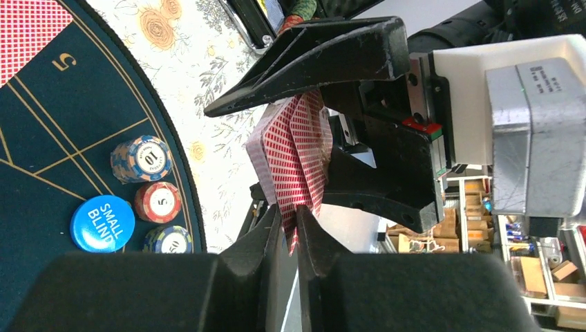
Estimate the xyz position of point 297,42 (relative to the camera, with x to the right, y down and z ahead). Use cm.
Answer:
(0.2, -7.4, 17.4)

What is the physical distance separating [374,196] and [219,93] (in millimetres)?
290

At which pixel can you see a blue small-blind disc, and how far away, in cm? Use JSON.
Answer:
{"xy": [103, 223], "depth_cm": 24.9}

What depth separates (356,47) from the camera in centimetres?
12.2

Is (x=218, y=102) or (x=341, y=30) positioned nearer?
(x=341, y=30)

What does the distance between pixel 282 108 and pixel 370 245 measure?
0.78 metres

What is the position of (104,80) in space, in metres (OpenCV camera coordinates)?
(-0.172, -0.080, 0.266)

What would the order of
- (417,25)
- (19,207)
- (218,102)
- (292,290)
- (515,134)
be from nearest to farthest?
(515,134), (218,102), (19,207), (292,290), (417,25)

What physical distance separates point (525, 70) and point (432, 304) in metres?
0.10

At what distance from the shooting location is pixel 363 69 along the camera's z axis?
12.6cm

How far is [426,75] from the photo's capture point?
131mm

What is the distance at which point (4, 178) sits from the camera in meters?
0.20

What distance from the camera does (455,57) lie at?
121 millimetres

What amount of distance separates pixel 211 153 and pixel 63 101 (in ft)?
0.54

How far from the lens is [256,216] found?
1.426 feet

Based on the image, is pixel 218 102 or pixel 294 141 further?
pixel 218 102

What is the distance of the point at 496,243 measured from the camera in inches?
135.81

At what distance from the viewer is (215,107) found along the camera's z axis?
17.6 cm
